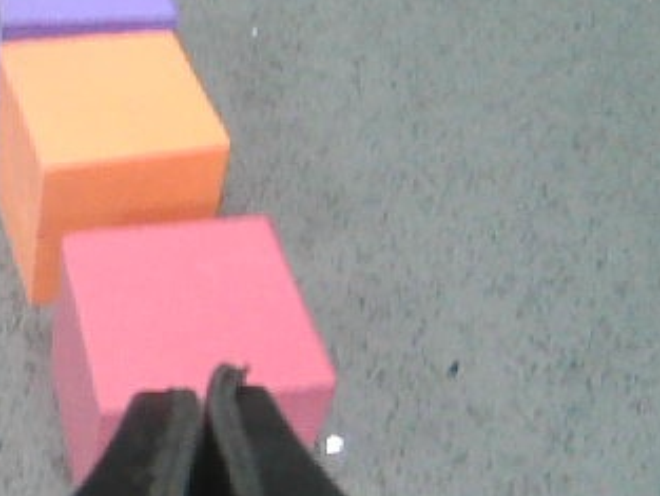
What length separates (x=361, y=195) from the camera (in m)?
0.396

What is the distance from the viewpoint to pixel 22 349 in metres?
0.310

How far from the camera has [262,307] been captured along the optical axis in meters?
0.268

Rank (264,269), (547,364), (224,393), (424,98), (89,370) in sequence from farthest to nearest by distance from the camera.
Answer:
(424,98), (547,364), (264,269), (89,370), (224,393)

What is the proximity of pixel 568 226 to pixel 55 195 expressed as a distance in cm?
20.6

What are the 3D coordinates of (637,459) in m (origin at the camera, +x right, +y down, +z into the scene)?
(0.094, 0.065, 0.338)

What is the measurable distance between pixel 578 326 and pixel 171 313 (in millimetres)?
169

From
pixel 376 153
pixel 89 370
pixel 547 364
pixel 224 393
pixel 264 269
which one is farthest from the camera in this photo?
pixel 376 153

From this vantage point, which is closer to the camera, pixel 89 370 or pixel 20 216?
pixel 89 370

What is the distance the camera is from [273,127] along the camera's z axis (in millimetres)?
413

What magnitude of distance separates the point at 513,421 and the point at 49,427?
0.473ft

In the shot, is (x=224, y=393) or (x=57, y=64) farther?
(x=57, y=64)

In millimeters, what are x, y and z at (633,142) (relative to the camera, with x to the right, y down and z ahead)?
(127, -45, 457)

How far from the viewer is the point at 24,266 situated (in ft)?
1.056

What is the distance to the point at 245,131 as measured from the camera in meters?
0.407

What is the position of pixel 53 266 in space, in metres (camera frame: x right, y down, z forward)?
(-0.085, 0.006, 0.312)

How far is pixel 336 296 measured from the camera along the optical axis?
35.6 cm

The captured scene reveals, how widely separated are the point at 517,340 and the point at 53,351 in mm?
157

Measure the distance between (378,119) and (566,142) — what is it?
0.261 ft

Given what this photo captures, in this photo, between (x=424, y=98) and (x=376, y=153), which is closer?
(x=376, y=153)

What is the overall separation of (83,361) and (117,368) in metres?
0.011

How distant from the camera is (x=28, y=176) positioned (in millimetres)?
298

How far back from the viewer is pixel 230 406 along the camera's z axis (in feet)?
0.364
